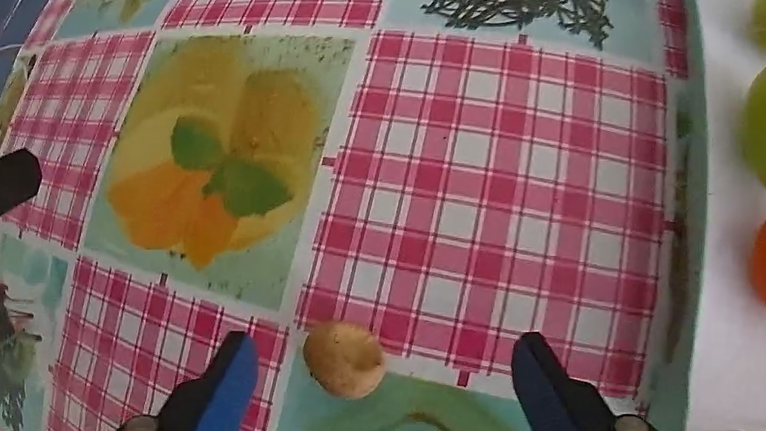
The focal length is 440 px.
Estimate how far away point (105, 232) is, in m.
0.174
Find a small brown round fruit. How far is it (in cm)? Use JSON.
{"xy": [345, 354], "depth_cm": 12.2}
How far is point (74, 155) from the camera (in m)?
0.190
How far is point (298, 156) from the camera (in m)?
0.162
